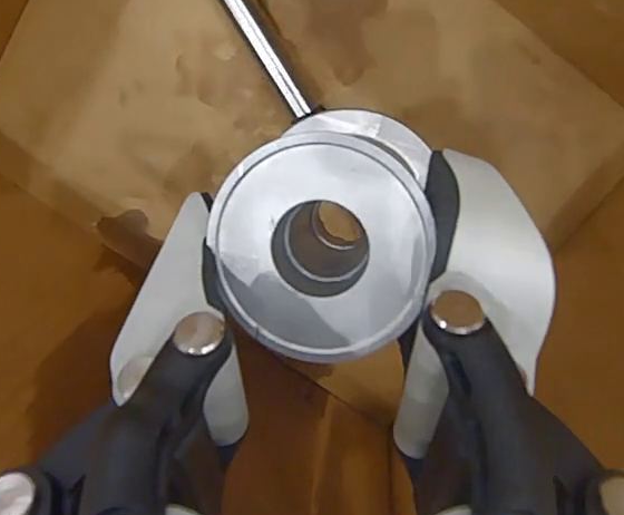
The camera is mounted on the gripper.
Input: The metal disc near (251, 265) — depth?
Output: 113 mm
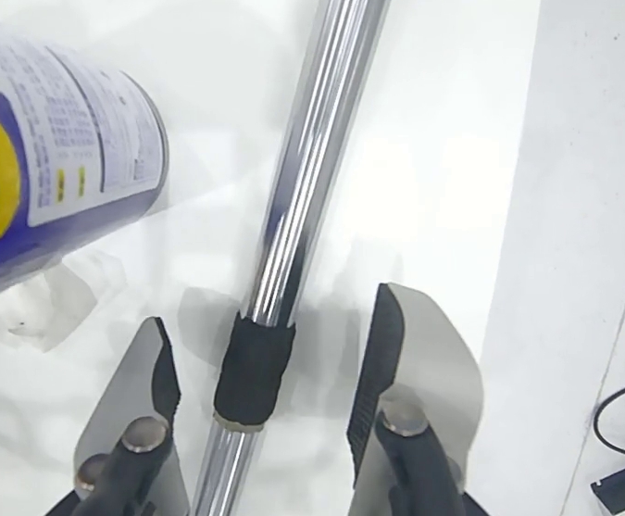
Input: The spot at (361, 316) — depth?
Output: 142 mm
